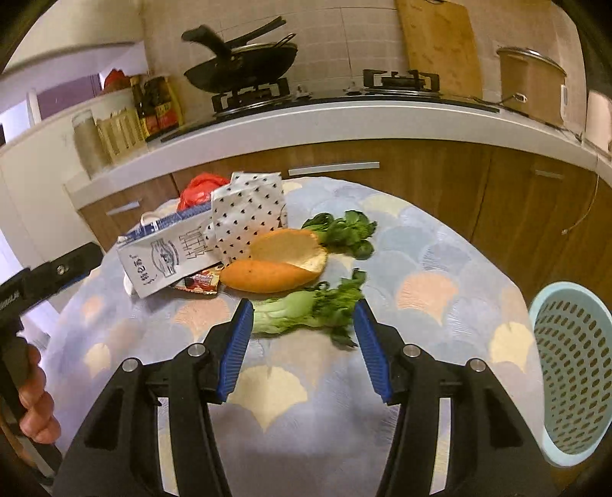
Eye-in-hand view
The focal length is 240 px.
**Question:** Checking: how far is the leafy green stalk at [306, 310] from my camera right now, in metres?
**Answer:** 0.161 metres

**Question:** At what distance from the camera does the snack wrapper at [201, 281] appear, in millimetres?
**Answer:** 200 millimetres

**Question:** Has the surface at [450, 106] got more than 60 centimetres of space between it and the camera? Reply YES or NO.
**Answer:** NO

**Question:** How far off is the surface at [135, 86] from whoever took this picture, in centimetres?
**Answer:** 51.9 centimetres

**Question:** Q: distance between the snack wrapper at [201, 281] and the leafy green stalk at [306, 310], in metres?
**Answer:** 0.105 metres

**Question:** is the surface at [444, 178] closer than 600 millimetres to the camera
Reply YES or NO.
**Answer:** YES

